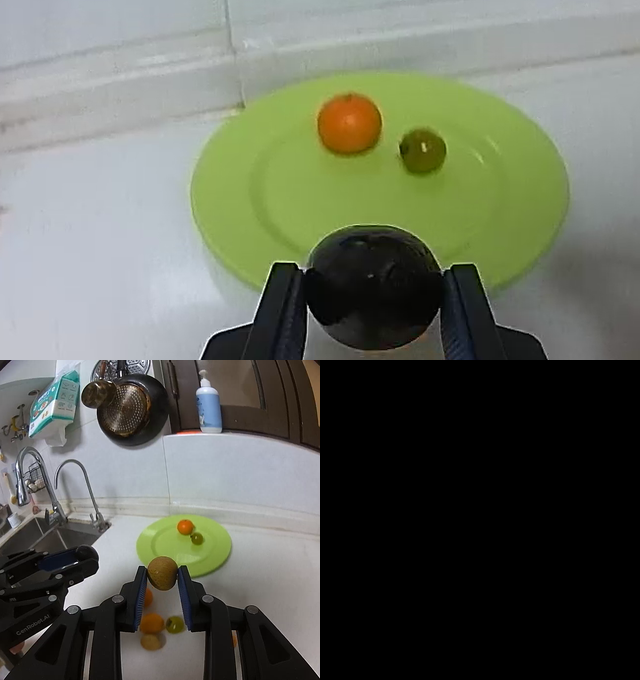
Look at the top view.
Depth to the desk at x=105, y=248, please. Use cm. Answer in JSON.
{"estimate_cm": 32.4}
how wide the dark fruit at x=373, y=290 is (cm)? Answer in JSON.
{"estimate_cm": 2.7}
Based on this photo, what's the distance between the mandarin at x=349, y=122 and the small green fruit at x=422, y=151 (cm)? Answer in JSON.
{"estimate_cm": 5.0}
Find the depth of the mandarin at x=349, y=122. Use cm. Answer in JSON.
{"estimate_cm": 37.6}
How far apart are the desk at x=105, y=248 and the plate at x=508, y=238 in real space, point to point (cm)? Answer in JSON.
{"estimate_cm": 22.9}
From this vantage point, how far off is the small green fruit at x=422, y=151 (cm)? Answer in JSON.
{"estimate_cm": 36.2}
